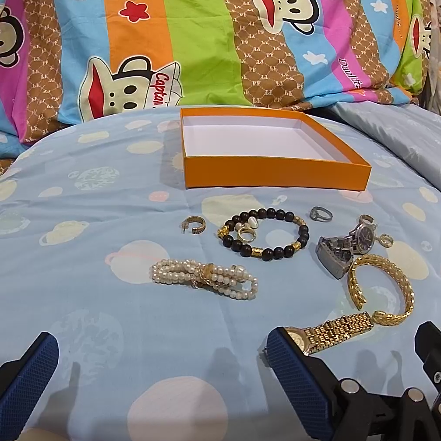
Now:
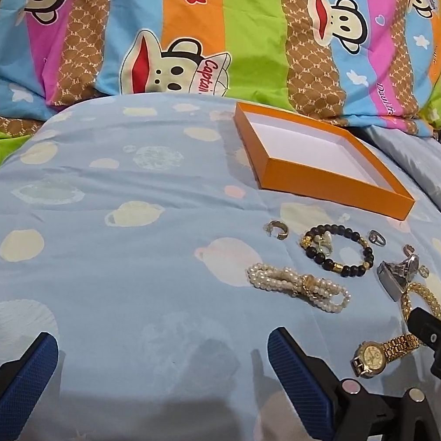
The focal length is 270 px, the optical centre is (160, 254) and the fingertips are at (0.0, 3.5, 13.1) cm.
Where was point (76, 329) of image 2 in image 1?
[6, 329]
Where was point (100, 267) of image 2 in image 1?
[29, 280]
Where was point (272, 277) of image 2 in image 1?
[172, 271]
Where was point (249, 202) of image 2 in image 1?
[170, 204]
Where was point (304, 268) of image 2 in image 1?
[214, 258]
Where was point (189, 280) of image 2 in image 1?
[96, 283]
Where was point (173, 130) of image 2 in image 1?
[117, 149]
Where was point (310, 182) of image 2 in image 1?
[240, 171]
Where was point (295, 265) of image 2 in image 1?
[206, 256]
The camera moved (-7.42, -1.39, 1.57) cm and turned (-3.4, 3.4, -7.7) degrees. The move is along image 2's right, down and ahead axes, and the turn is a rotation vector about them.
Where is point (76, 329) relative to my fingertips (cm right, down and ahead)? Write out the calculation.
Match in image 1: (6, 329)
Lens distortion: too large to triangulate
Estimated depth ≈ 13.7 cm
Right of the camera ≈ -4.5 cm
Down from the camera ≈ 4.0 cm
From the fingertips = (right, down, depth) − fingertips = (-4.5, 4.0, 13.7) − (0.0, 3.5, 13.1) = (-4.5, 0.5, 0.6) cm
Between the fingers? maybe
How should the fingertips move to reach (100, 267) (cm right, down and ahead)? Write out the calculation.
Match in image 1: (29, 280)
Lens distortion: too large to triangulate
Estimated depth ≈ 16.6 cm
Right of the camera = (x − centre x) × depth ÷ focal length = (100 − 160) × 16.6 ÷ 270 = -3.7 cm
Down from the camera = (y − centre y) × depth ÷ focal length = (267 − 254) × 16.6 ÷ 270 = 0.8 cm
From the fingertips = (right, down, depth) − fingertips = (-3.7, 0.8, 16.6) − (0.0, 3.5, 13.1) = (-3.7, -2.7, 3.5) cm
Between the fingers? no
